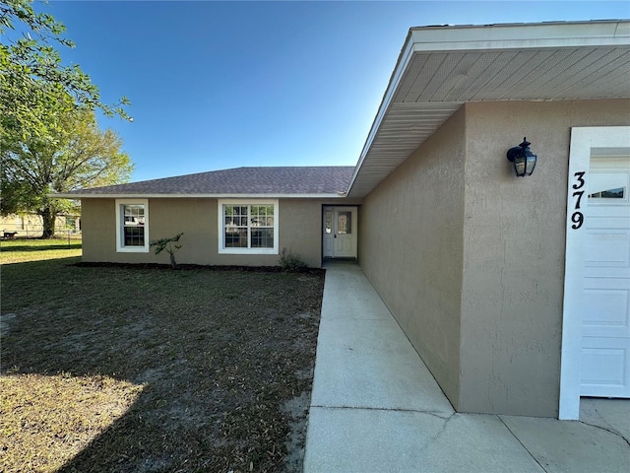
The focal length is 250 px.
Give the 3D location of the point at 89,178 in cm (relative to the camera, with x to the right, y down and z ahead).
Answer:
(-1875, -478, 2048)

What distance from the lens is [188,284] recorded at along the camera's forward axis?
6.62 m

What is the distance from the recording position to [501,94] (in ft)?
6.26

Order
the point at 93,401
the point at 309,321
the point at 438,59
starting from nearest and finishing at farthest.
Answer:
the point at 438,59
the point at 93,401
the point at 309,321

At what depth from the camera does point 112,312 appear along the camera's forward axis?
14.6 feet

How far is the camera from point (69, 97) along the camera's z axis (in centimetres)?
516

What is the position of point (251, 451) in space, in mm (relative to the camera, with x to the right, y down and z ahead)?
(-436, 1476, 1694)

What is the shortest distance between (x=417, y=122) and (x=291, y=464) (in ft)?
9.98

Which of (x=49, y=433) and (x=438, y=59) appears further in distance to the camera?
(x=49, y=433)

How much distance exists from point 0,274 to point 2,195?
729 inches

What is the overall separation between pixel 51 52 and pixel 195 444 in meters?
7.30

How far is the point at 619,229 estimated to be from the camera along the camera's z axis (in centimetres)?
220

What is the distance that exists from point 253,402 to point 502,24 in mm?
3237

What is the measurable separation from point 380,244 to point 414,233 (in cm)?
238

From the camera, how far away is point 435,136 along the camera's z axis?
8.80 feet

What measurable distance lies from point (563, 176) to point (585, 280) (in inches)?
40.2

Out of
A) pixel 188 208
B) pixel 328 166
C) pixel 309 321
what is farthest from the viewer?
pixel 328 166

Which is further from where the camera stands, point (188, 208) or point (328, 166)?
point (328, 166)

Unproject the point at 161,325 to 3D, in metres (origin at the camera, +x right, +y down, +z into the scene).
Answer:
(-2.43, 1.42, 3.92)

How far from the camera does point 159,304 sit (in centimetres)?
498

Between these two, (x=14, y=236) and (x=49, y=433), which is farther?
(x=14, y=236)

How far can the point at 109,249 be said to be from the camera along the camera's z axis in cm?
932

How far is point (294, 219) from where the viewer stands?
882 cm
